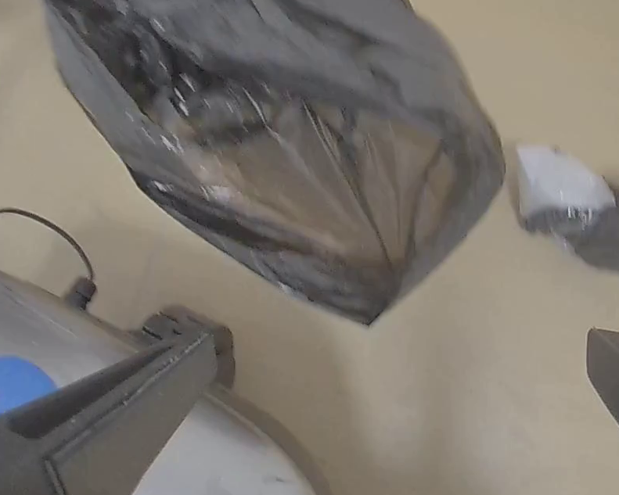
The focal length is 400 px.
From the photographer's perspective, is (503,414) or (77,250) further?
(77,250)

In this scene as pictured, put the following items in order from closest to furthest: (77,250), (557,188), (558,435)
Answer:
(557,188) < (558,435) < (77,250)

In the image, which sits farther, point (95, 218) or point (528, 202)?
point (95, 218)

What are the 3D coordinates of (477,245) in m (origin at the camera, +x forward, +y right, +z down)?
(0.408, 0.175, 0.003)

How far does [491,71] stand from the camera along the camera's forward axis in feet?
1.374

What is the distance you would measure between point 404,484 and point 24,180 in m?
0.623

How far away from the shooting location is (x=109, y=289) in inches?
19.53

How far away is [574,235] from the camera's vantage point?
1.114ft

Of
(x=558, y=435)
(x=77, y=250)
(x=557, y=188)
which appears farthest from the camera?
(x=77, y=250)

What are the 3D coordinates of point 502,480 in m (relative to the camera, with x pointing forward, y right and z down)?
(0.381, 0.185, 0.254)

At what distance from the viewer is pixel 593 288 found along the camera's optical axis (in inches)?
14.75

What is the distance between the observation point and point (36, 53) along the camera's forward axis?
0.582m

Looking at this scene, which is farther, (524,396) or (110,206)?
(110,206)

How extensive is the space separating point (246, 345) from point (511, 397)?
28.1cm

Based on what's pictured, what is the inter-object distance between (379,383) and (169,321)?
0.212 m

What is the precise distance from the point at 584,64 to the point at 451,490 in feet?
1.698

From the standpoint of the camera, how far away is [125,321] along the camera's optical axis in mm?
487

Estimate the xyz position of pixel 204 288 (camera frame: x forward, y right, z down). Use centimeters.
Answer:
(47.0, -11.7, 4.8)

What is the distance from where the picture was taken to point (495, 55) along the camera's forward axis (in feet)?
1.375

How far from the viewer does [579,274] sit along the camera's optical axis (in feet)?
1.245

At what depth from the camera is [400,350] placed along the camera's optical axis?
41.7 centimetres

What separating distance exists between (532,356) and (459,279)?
4.41 inches

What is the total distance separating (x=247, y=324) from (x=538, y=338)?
30.5cm
